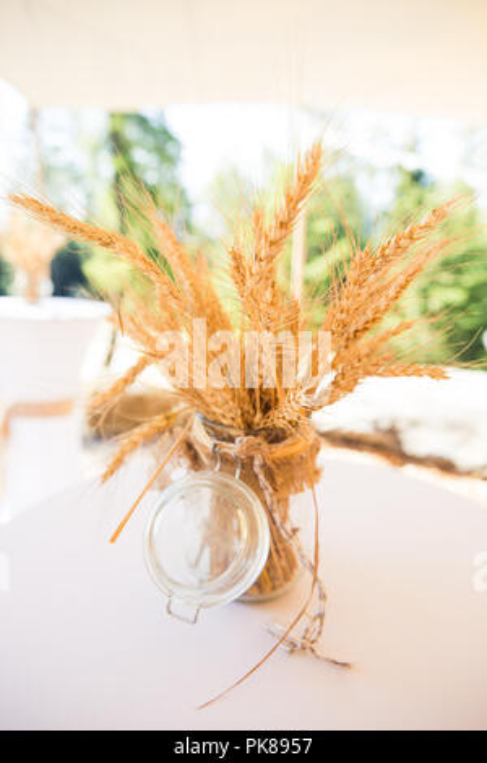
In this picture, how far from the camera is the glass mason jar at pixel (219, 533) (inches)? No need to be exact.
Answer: 16
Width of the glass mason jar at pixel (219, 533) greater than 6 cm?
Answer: Yes.
